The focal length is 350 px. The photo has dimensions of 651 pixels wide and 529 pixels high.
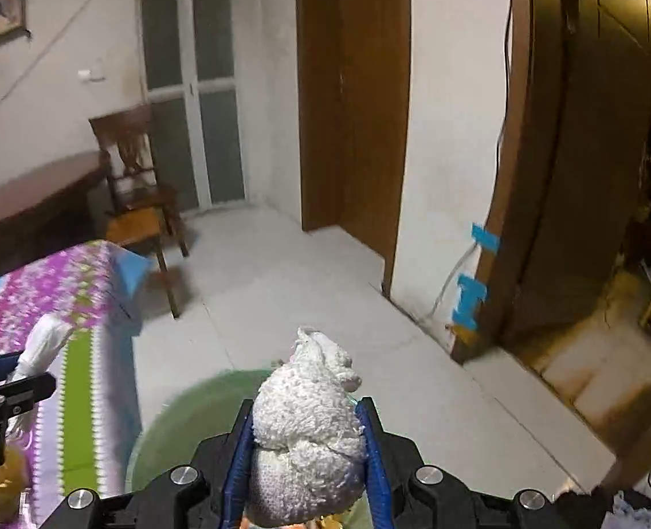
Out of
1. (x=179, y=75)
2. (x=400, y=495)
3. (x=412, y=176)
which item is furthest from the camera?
(x=179, y=75)

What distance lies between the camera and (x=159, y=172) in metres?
2.184

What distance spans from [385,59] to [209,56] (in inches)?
51.20

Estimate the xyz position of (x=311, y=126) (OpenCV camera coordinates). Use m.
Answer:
(-0.077, -0.844, 2.039)

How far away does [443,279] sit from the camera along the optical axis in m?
1.386

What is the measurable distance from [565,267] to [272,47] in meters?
2.163

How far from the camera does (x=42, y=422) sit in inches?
10.12

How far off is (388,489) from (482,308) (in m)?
1.345

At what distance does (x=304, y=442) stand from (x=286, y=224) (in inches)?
99.12

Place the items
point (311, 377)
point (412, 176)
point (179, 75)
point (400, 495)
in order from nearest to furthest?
point (400, 495) → point (311, 377) → point (412, 176) → point (179, 75)

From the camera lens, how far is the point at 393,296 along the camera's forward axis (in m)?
1.737

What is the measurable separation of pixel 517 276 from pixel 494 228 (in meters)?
0.330

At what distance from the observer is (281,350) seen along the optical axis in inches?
58.38

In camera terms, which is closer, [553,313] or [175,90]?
[553,313]

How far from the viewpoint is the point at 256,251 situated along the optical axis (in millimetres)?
2228

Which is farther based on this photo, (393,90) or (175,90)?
(175,90)

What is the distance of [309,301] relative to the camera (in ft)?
5.852

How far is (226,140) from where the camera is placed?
2.465 metres

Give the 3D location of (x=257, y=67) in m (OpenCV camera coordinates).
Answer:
(-0.470, -1.458, 2.254)

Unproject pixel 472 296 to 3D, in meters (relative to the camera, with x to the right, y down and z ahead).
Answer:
(0.561, 0.106, 1.261)

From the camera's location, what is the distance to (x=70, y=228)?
159.4 centimetres

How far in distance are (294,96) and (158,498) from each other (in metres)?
2.243

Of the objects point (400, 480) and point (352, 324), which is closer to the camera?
point (400, 480)
